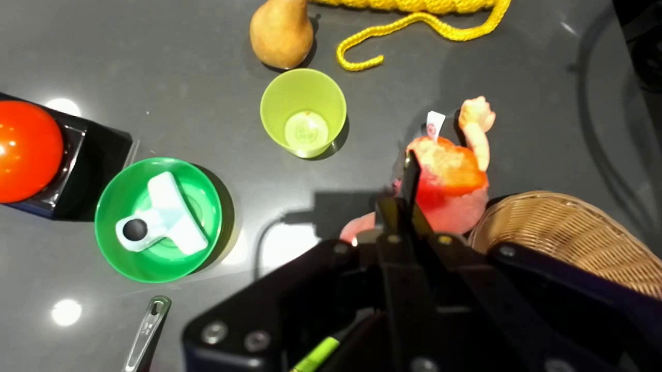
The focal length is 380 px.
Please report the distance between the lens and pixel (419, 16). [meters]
0.43 m.
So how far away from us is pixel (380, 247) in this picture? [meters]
0.12 m.
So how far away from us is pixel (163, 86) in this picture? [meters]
0.43 m.
